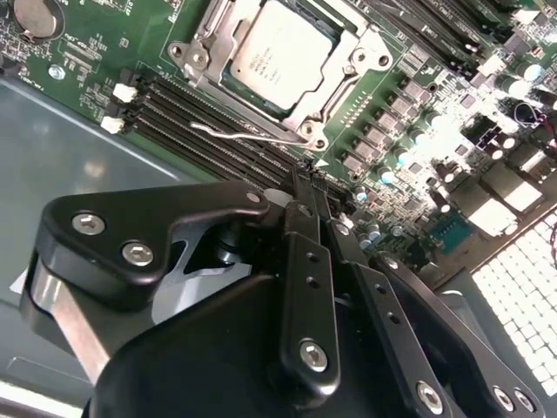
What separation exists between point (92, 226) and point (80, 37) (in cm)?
15.6

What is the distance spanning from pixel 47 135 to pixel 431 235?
0.833 feet

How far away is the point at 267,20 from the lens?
0.166 metres

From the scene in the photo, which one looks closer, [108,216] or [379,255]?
[108,216]

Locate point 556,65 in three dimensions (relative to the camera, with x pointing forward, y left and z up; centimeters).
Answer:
(18.0, -14.7, 7.5)

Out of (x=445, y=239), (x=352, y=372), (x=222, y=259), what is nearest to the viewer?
(x=352, y=372)

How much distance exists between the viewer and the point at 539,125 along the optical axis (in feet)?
0.640

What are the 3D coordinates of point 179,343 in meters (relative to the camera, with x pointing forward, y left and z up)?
(0.062, 0.018, -0.025)

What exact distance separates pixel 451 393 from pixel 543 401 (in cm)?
10.0

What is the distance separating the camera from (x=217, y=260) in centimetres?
10.7

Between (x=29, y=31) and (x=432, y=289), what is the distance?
0.276m

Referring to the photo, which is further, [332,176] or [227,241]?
[332,176]

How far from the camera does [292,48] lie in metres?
0.172

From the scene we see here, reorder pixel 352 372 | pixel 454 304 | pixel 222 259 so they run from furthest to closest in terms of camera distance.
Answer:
pixel 454 304, pixel 222 259, pixel 352 372

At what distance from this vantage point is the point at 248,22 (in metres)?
0.168

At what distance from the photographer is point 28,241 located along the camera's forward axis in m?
0.267

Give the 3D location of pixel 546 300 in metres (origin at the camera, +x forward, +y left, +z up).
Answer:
(0.165, -0.131, -0.045)

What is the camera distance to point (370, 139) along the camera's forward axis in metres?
0.197

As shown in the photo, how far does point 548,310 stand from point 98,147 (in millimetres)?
253

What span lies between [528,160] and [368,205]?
0.092 m

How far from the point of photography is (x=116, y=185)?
216 mm

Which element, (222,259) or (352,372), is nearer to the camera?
(352,372)

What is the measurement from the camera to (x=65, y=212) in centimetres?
7.3
